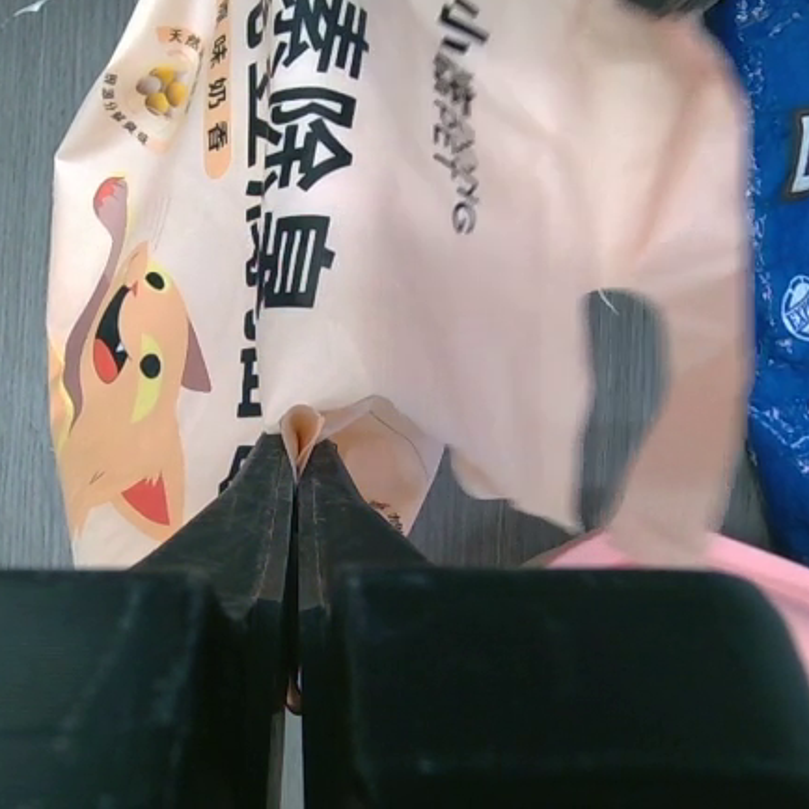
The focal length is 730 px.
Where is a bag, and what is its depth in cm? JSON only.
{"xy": [368, 146], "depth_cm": 14.5}
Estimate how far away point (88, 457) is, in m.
0.197
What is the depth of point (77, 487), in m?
0.199
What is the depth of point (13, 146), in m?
0.329
